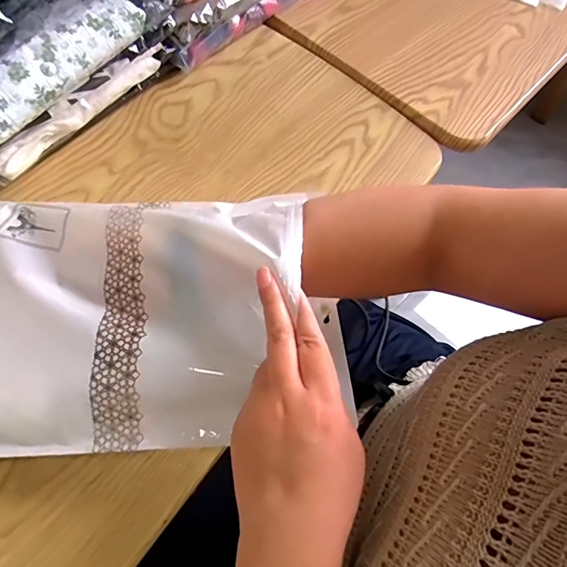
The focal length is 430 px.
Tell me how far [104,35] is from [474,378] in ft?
1.395

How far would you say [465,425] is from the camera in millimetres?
235

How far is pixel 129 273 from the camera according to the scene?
0.329m

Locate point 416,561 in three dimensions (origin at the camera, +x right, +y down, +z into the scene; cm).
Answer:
(6.5, 13.4, 21.9)

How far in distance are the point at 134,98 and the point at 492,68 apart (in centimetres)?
45.5

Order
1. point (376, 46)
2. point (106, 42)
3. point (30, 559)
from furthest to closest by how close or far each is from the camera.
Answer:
point (376, 46) > point (106, 42) > point (30, 559)

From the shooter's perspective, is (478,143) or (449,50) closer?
(478,143)

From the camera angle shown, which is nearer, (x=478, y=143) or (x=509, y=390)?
(x=509, y=390)

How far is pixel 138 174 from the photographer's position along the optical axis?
45.9 centimetres

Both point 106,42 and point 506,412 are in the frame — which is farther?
point 106,42

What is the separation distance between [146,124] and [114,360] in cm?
29.9

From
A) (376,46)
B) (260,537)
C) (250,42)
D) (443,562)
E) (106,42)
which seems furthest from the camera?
(376,46)

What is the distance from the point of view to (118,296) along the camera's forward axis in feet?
1.082

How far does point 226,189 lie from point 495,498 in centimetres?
35.3

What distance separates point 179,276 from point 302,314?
10.1 cm

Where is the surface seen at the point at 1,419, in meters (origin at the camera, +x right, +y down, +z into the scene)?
(-0.195, 0.092, 0.315)

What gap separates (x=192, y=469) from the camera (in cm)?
35.5

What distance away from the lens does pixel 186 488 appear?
35.4 centimetres

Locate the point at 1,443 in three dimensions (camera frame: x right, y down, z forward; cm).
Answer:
(-19.5, 10.9, 31.6)

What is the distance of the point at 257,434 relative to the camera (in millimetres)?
246

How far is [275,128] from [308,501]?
1.288 feet

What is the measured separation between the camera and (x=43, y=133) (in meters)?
0.434

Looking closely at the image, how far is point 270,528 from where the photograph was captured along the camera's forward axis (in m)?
0.233
